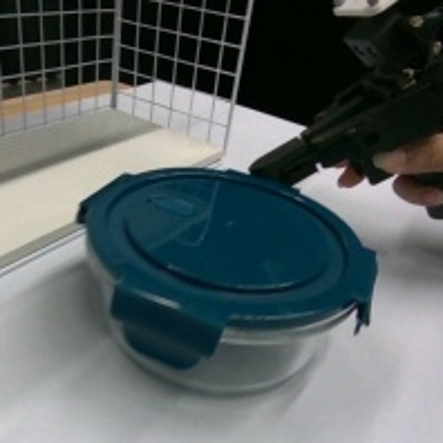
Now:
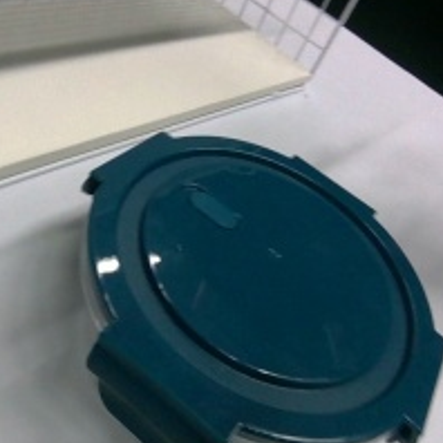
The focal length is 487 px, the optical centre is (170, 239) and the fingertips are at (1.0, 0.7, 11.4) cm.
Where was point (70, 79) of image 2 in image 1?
[3, 200]
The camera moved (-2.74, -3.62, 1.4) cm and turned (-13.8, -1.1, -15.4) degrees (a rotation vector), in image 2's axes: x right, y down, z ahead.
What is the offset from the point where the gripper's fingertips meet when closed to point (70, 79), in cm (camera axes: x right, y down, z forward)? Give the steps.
Same point in image 1: (3, 200)
Lens distortion: small
Corrected for the turn = (3, 200) rotated by (13.8, 1.1, 15.4) degrees = (37, 34)
Disparity in y = 34 - 79 = -45 px
Pixels from centre = 34 - 239 = -205 px
Depth = (focal length * move down - pixels from centre * move ahead) / disparity = (487 * (-3.62) - (-205) * 1.4) / (-45) = (-1762.94 - (-287)) / (-45) = -1475.94 / (-45) = 32.8 cm
Right of the camera = (x - centre x) * depth / focal length = (70 - 170) * 32.8 / 487 = -6.7 cm
Down from the camera = (y - centre y) * depth / focal length = (79 - 239) * 32.8 / 487 = -10.8 cm
From the fingertips = (right, down, depth) - fingertips = (-6.7, -10.8, 32.8) - (1.0, 0.7, 11.4) = (-7.7, -11.5, 21.4) cm
If I closed now, would that point be between the fingertips? no
